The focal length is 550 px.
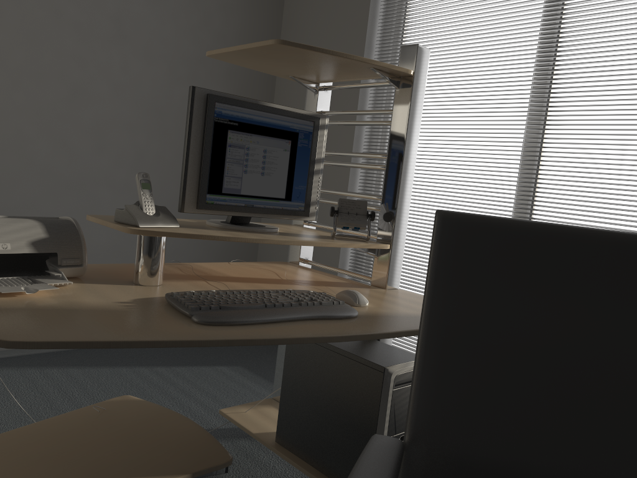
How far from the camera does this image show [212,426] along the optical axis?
2.33m

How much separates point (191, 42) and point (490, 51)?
1721mm

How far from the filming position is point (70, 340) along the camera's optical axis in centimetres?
101

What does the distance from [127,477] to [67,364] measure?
1.67 metres

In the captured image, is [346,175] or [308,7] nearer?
[346,175]

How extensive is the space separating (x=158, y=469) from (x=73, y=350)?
1.86 m

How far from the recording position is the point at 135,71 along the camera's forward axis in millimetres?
3098

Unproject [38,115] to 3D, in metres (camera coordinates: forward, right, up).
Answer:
(2.80, -1.42, 0.63)

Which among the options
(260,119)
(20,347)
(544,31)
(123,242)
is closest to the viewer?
(20,347)

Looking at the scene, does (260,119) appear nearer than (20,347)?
No

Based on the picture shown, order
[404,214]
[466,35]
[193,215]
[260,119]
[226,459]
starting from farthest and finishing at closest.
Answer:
1. [193,215]
2. [466,35]
3. [404,214]
4. [260,119]
5. [226,459]

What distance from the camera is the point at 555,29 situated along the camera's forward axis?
2452 millimetres

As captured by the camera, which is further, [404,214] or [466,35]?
[466,35]

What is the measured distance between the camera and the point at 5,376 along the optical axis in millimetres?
2604

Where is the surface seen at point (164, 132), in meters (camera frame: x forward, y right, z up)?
(3.27, -0.91, 0.63)

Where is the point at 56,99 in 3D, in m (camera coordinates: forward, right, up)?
(2.84, -1.35, 0.72)

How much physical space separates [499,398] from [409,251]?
221 cm

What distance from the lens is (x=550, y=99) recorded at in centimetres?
256

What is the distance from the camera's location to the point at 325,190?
219 cm

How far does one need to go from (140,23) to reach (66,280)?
214cm

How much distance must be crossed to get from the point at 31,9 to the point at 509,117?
2406 mm

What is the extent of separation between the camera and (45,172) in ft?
9.39

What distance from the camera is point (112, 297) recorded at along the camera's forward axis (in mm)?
1349
